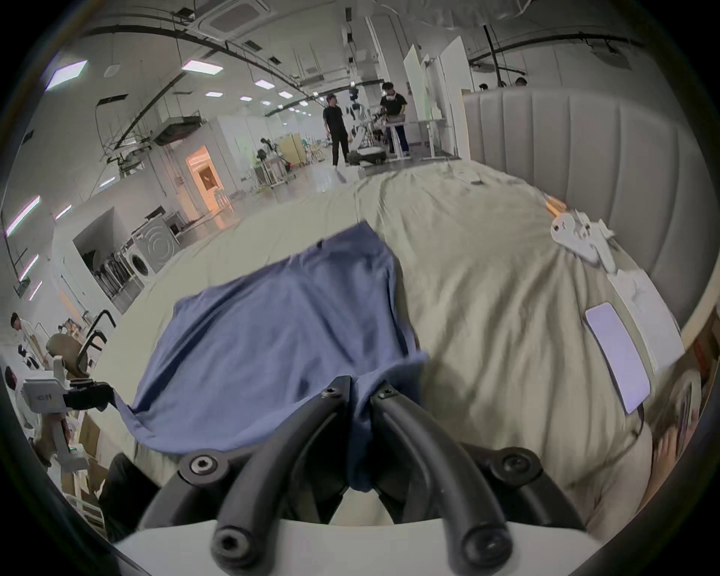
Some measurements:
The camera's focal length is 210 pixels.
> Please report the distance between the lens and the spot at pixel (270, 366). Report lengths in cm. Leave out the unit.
27.6
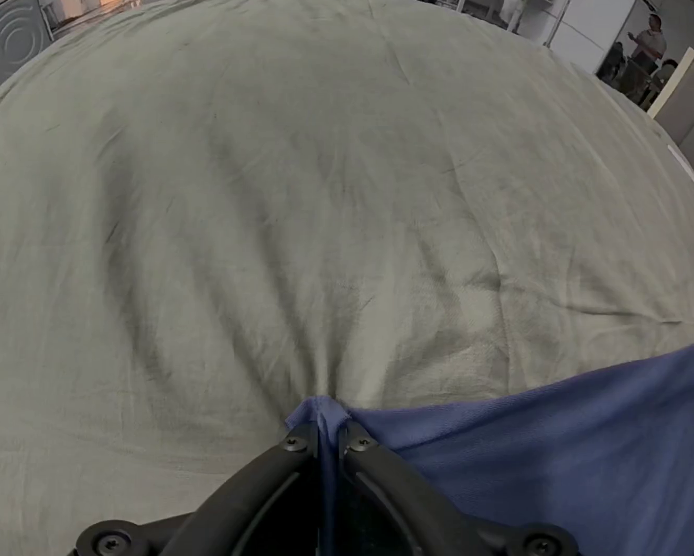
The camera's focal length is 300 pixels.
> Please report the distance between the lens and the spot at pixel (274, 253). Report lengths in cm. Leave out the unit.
12.5
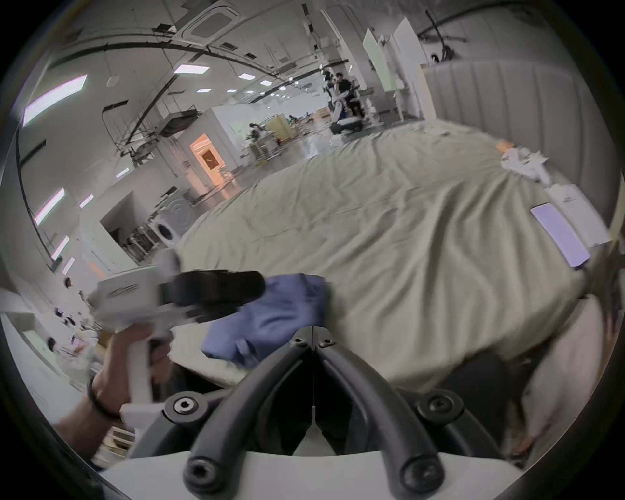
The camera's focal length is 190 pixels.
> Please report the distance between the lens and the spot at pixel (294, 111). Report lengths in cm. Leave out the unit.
572.6
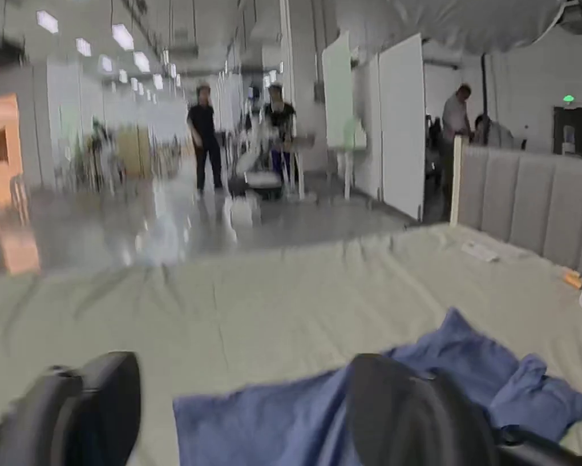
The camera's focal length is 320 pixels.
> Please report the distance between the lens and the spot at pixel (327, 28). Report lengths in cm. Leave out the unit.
546.9
